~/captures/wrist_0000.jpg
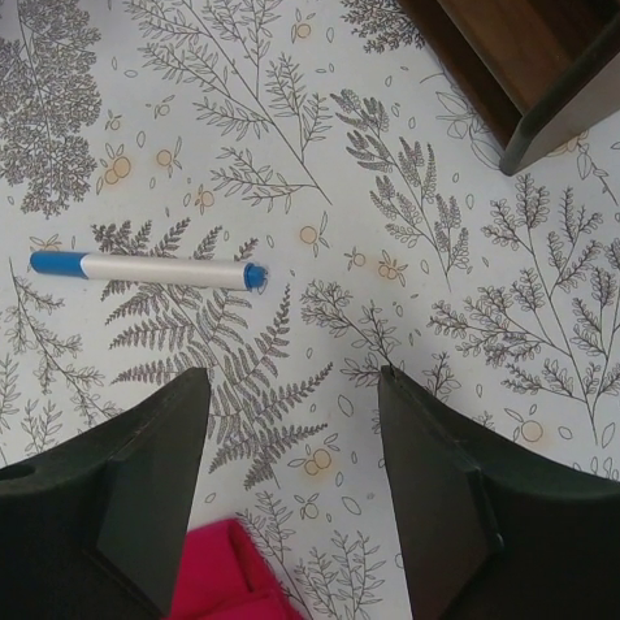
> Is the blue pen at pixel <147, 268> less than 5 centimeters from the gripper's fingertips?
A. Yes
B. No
B.
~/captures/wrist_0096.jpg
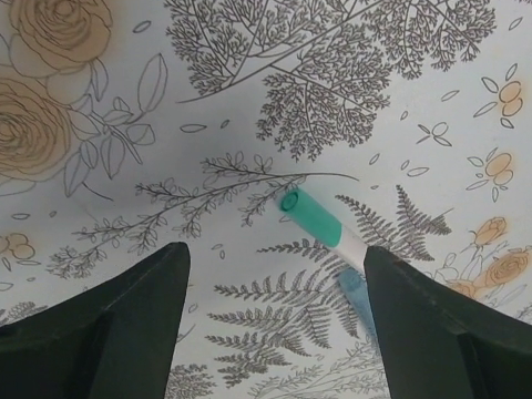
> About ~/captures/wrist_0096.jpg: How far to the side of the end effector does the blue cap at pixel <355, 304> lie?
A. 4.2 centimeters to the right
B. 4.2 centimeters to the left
A.
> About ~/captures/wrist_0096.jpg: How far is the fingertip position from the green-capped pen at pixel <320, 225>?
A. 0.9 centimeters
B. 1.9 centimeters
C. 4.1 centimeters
C.
